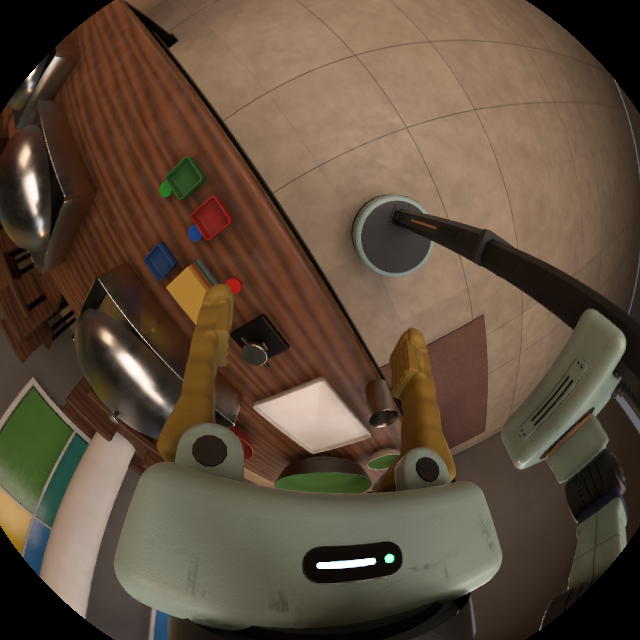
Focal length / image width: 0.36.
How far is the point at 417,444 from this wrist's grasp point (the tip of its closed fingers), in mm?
86

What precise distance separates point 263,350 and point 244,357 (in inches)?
2.27

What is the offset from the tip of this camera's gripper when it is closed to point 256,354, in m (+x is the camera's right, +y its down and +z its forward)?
(-0.154, 0.080, 0.404)

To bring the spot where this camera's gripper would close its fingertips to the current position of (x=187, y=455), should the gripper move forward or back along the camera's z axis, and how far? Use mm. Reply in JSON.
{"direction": "back", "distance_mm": 92}

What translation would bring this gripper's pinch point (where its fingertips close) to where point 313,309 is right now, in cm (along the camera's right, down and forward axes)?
(-1.5, -3.0, 42.9)

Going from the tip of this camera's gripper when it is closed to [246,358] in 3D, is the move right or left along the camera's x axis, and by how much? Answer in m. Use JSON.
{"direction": "left", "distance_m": 0.182}

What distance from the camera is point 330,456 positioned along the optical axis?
0.959m

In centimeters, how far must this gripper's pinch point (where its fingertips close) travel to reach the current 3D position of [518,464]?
34.9

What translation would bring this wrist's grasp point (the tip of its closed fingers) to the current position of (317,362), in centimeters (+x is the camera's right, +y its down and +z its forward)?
(-0.6, 11.8, 51.6)

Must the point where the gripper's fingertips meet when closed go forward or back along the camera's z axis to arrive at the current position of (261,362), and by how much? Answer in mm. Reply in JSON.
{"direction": "forward", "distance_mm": 417}

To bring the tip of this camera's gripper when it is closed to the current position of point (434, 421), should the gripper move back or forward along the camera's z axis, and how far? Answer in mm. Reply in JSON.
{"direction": "back", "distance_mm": 58}

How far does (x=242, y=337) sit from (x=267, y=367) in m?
0.105

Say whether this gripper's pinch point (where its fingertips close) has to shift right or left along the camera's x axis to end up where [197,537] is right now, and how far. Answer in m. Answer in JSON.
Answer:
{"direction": "left", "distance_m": 0.019}

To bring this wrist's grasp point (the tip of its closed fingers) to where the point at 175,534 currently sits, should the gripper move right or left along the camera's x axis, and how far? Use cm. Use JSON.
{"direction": "left", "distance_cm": 2.3}

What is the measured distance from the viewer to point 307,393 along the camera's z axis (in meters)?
0.712

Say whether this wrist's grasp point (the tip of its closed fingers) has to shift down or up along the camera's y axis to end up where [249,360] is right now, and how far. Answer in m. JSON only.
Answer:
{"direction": "down", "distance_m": 0.098}

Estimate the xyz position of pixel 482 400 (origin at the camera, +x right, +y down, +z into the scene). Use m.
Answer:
(1.817, 0.900, 2.007)

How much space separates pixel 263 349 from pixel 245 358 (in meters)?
0.058

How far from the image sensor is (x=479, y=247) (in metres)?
0.399

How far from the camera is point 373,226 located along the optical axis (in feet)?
3.269
